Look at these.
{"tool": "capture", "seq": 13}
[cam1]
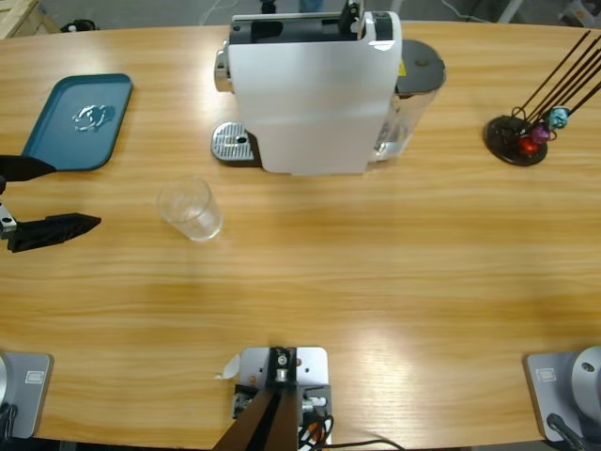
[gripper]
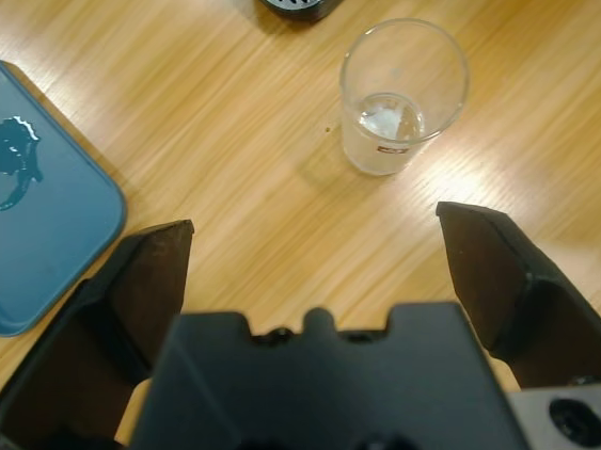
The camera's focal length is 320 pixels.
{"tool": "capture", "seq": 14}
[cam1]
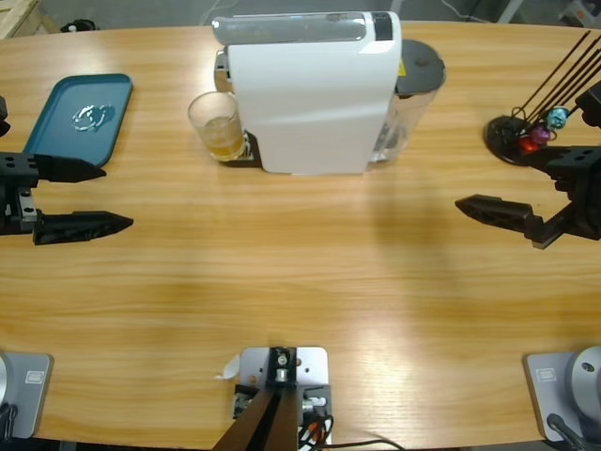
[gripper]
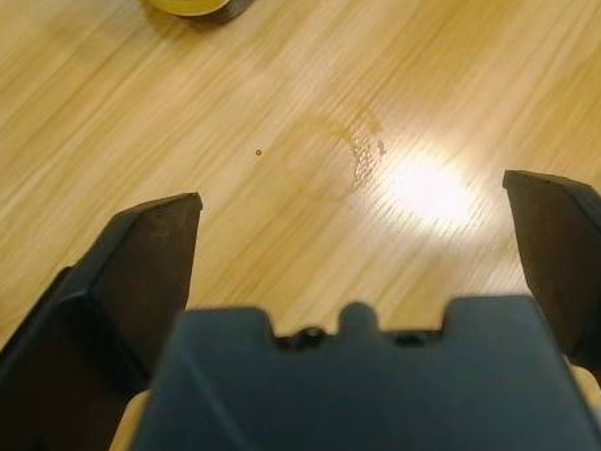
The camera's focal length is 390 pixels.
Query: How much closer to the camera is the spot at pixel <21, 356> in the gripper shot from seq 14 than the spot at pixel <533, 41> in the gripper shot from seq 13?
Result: 186 mm.
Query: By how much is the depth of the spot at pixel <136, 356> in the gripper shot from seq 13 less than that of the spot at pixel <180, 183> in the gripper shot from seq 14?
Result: 173 mm.
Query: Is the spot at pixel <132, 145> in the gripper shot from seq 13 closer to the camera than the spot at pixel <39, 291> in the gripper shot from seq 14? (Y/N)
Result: N.
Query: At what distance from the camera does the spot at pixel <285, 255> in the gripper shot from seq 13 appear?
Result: Around 264 mm.
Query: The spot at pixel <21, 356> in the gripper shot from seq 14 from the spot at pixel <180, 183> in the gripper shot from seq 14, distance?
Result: Around 196 mm.
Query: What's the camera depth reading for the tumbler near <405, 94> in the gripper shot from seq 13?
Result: Around 245 mm.
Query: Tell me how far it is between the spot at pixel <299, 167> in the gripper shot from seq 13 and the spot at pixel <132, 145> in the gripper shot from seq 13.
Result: Around 146 mm.
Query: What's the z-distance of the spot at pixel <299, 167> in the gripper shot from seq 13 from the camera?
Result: Around 268 mm.
